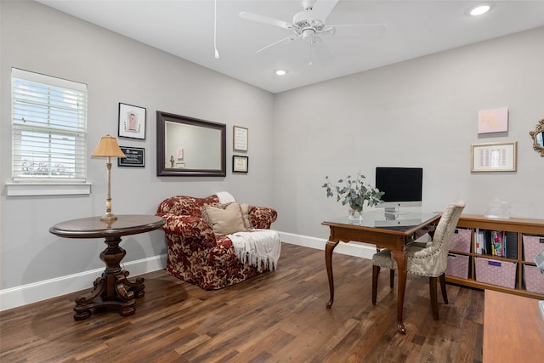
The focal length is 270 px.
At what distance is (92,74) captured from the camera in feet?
9.38

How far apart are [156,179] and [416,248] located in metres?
2.99

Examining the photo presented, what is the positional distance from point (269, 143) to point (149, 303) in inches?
132

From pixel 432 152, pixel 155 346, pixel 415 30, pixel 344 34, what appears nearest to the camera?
pixel 155 346

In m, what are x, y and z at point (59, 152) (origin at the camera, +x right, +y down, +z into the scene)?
(-2.06, -0.28, 2.65)

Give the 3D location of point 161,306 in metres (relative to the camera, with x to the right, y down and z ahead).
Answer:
(-0.99, 1.12, 2.45)

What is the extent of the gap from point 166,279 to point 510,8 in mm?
4385

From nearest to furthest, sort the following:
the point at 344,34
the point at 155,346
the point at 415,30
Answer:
1. the point at 155,346
2. the point at 344,34
3. the point at 415,30

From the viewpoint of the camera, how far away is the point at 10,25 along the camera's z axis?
2365 mm

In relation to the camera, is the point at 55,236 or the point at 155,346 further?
the point at 55,236

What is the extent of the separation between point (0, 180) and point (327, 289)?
3.17 metres

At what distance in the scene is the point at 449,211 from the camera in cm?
214

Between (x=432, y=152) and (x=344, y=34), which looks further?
(x=432, y=152)

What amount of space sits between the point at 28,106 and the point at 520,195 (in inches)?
195

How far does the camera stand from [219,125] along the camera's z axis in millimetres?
4133

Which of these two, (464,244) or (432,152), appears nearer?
(464,244)

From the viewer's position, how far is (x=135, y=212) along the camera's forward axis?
10.5ft

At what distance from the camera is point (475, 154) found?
3.18 m

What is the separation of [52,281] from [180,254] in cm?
118

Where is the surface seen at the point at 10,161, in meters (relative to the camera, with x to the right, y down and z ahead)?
(-2.28, -0.18, 2.39)

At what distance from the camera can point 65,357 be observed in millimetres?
1751

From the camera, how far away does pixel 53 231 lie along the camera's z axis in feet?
6.88

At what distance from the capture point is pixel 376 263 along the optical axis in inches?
97.4
